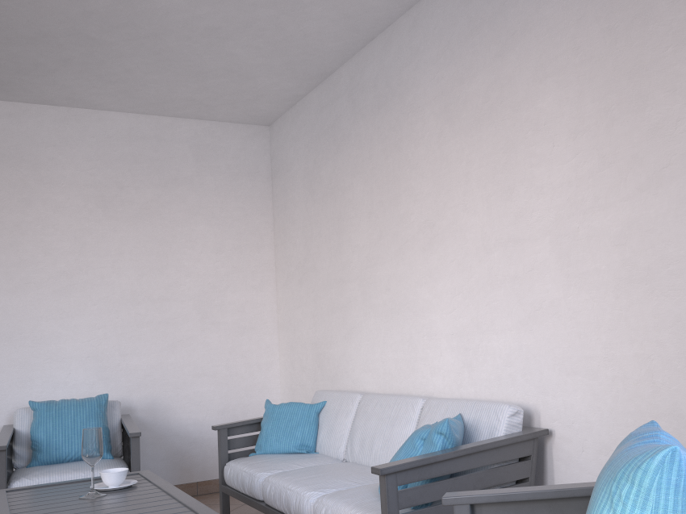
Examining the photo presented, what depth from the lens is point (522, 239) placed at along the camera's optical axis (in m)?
3.15

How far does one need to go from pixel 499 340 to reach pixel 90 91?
3.41 meters

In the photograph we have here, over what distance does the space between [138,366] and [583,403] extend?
351 cm

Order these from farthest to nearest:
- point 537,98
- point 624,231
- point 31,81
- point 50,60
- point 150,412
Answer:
point 150,412 → point 31,81 → point 50,60 → point 537,98 → point 624,231

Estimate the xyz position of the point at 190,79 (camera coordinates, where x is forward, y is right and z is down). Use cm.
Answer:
(491, -104, -121)

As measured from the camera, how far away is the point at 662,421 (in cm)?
248

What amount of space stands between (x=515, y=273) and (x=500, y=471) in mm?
874

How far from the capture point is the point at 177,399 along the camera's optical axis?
17.7 ft

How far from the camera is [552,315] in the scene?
2.98 m

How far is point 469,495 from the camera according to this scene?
2.03 metres

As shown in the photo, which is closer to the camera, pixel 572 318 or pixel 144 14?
pixel 572 318

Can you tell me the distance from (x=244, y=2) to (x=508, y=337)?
2.25m

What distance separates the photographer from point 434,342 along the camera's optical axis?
3.78 meters

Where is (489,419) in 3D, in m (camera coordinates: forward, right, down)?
(3.01, 0.62, 0.69)

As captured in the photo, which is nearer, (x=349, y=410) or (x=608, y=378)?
(x=608, y=378)

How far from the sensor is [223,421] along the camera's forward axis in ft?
18.2

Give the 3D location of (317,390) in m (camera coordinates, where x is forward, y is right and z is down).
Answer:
(5.12, -0.18, 0.95)

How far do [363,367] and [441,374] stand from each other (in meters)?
0.86

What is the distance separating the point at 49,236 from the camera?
203 inches

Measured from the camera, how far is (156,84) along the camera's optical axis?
4.97 meters

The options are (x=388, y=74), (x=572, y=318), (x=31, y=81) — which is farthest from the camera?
(x=31, y=81)

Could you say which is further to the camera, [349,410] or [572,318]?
[349,410]

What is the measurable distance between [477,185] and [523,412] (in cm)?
111
